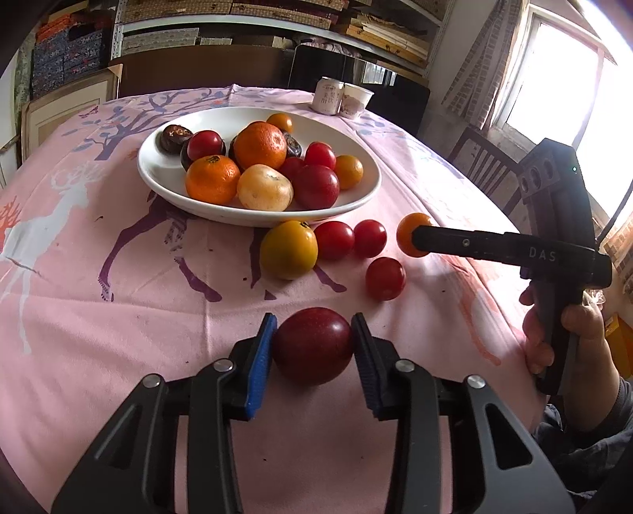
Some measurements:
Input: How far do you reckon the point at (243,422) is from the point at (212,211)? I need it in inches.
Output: 4.9 inches
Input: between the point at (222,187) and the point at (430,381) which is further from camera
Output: The point at (222,187)
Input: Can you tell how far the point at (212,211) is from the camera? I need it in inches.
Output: 5.7 inches
